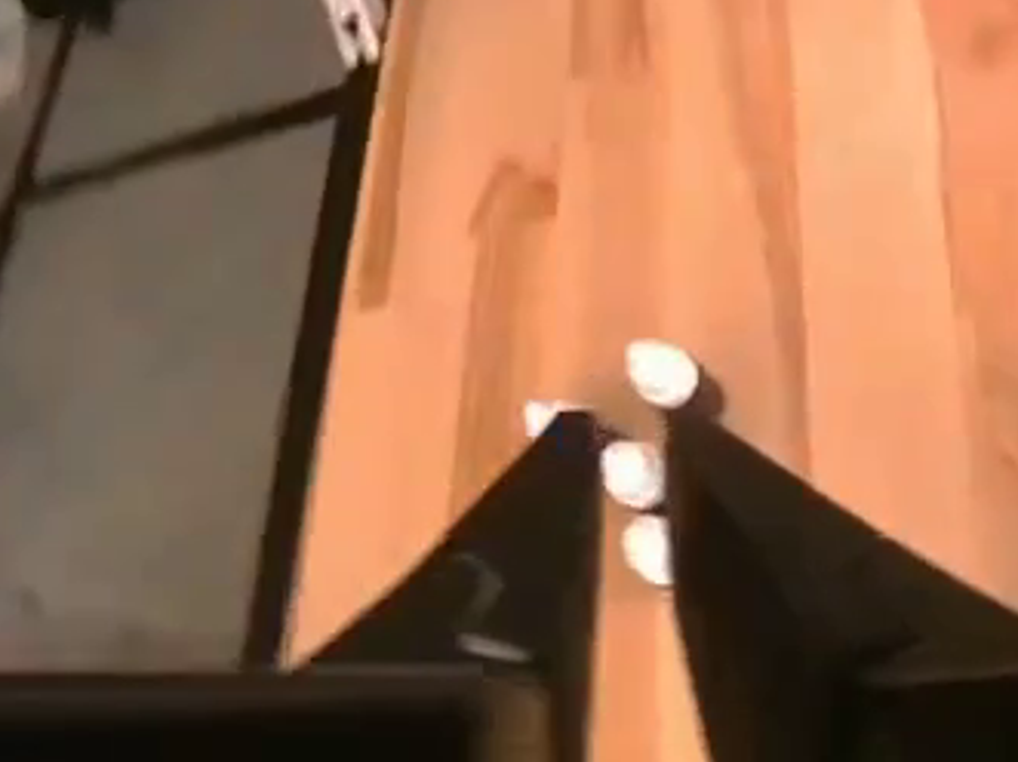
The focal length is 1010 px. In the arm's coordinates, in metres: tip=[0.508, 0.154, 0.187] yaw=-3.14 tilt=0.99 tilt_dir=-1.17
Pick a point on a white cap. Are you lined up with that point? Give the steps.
White cap: pixel (662, 373)
Spot straight below the gripper: (966, 693)
Gap right in the picture ≈ -0.059 m
Gap up in the picture ≈ 0.083 m
Picture right, in the arm's axes = (cos(yaw), sin(yaw)) = (cos(-3.14), sin(-3.14)) = (-1.000, -0.002)
Picture up, in the arm's axes = (-sin(yaw), cos(yaw)) = (0.002, -1.000)
Move = gap right × picture right + gap up × picture up = -0.059 × (-1.000, -0.002) + 0.083 × (0.002, -1.000) = (0.059, -0.083) m
Target = tip + move = (0.508, 0.154) + (0.059, -0.083) = (0.567, 0.071) m
Length of the move = √(0.059² + (-0.083)²) = 0.102 m
Lined up (within 0.02 m)? 0.102 ≥ 0.02, so no
